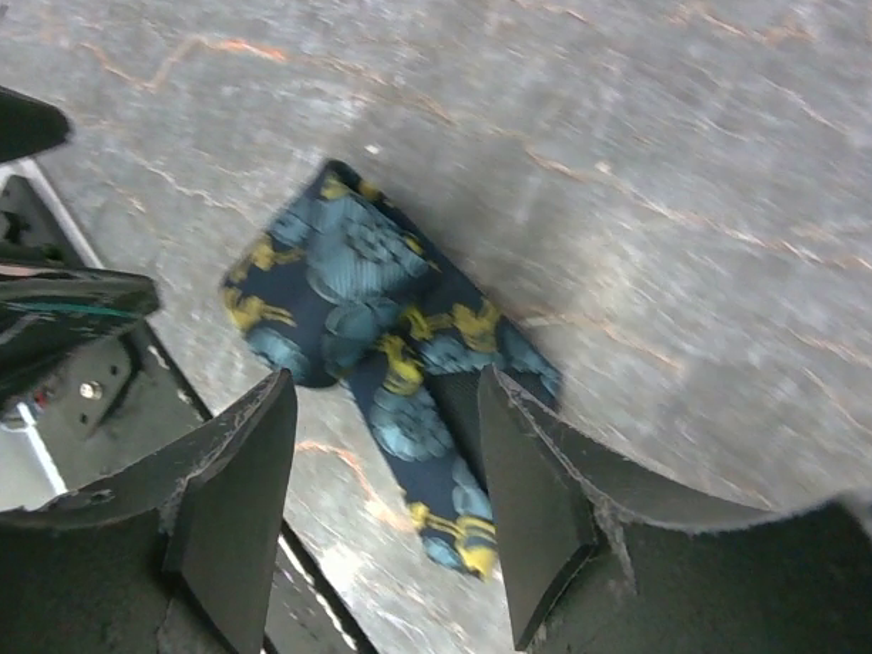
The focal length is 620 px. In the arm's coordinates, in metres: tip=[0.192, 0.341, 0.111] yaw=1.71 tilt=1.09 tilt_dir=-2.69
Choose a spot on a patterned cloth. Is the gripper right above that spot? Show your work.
Patterned cloth: pixel (356, 306)
Going straight down, the gripper lands at: (524, 384)
Error right in the picture ≈ -0.040 m
Error up in the picture ≈ 0.027 m
Picture right, in the arm's axes = (cos(yaw), sin(yaw)) = (cos(1.71), sin(1.71)) = (-0.139, 0.990)
Picture up, in the arm's axes = (-sin(yaw), cos(yaw)) = (-0.990, -0.139)
Move = error right · picture right + error up · picture up = -0.040 · (-0.139, 0.990) + 0.027 · (-0.990, -0.139) = (-0.021, -0.043) m
Goal = tip + move = (0.192, 0.341) + (-0.021, -0.043) = (0.171, 0.298) m
Length of the move = √((-0.021)² + (-0.043)²) = 0.048 m
Lined up (within 0.02 m)? 0.048 ≥ 0.02, so no
